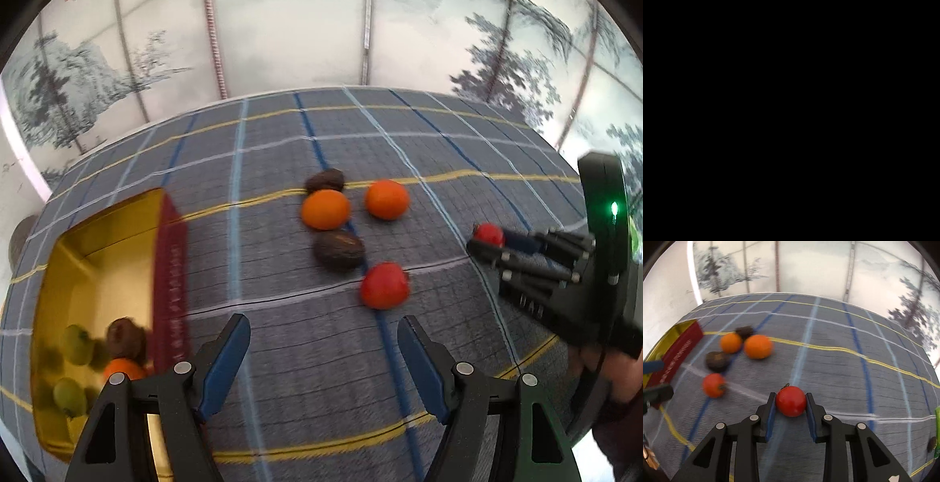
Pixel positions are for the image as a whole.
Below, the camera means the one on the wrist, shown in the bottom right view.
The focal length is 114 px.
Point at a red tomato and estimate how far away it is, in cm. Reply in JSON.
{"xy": [791, 401], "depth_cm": 9.7}
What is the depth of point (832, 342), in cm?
19.7
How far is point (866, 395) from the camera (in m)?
0.127
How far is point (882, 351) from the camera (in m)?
0.190
